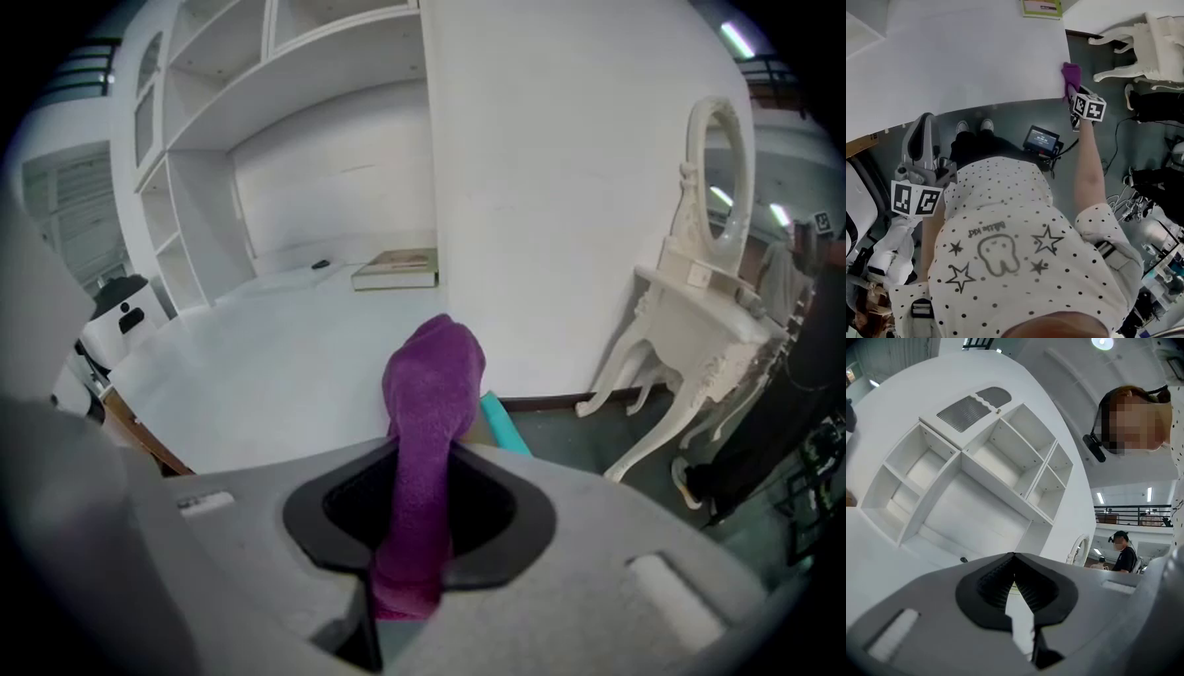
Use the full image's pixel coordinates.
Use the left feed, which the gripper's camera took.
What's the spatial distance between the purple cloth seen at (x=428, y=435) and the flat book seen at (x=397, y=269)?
~31.3 cm.
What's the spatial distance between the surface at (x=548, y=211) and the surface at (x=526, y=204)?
~6.6 cm.
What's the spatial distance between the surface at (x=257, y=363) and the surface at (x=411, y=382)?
~22.2 cm.
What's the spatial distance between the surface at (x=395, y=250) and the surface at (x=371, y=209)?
~13.6 cm.
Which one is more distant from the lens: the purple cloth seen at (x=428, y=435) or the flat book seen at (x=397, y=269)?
The flat book.
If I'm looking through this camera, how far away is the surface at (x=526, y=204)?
~44.7 cm.
